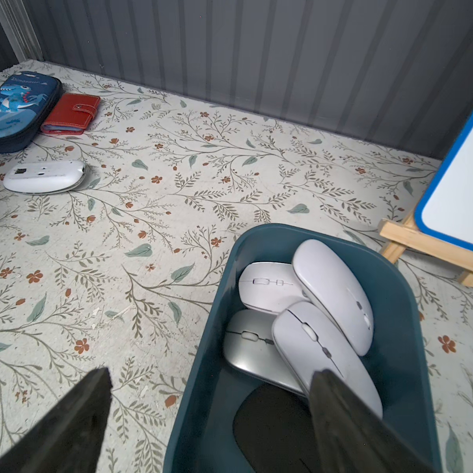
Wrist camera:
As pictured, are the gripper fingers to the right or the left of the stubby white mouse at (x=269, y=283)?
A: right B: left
B
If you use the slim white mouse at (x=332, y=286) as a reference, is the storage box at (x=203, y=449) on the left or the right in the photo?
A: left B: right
A
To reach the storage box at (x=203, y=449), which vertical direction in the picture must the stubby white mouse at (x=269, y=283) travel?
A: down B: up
A
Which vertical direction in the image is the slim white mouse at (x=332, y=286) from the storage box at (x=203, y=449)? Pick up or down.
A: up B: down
A
